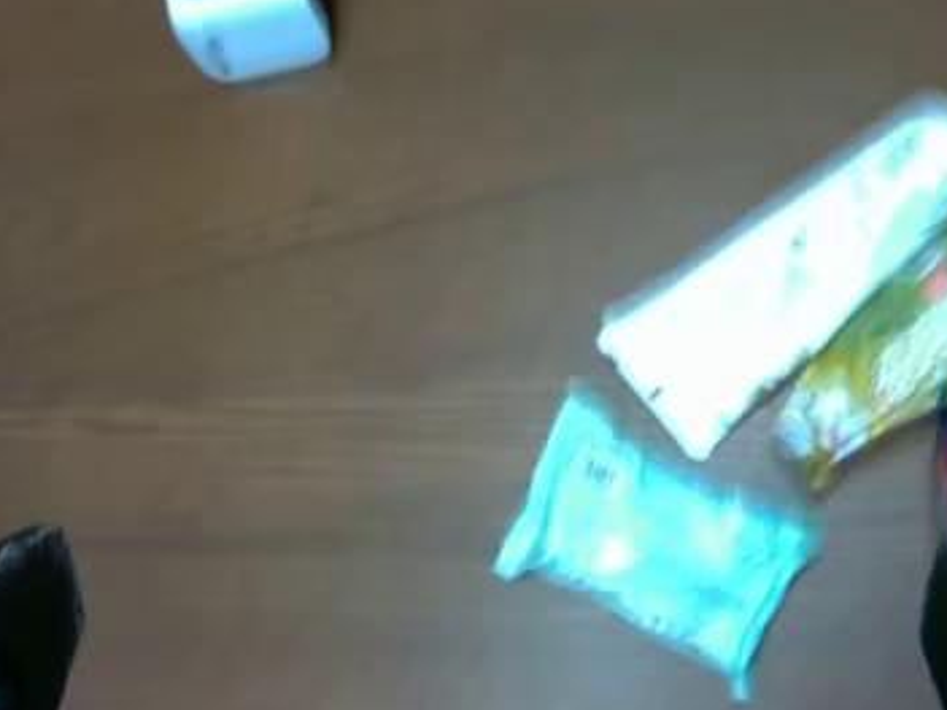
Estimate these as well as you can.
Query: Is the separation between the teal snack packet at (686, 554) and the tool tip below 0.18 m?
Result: No
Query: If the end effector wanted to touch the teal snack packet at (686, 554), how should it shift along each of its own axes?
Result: Right 8.3 cm / down 21.1 cm / forward 22.5 cm
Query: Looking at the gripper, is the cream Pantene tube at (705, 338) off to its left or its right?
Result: Right
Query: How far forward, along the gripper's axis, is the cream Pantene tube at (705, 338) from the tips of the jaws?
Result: 28.8 cm
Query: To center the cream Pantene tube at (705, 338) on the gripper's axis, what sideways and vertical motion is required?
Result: Right 9.7 cm / down 13.7 cm
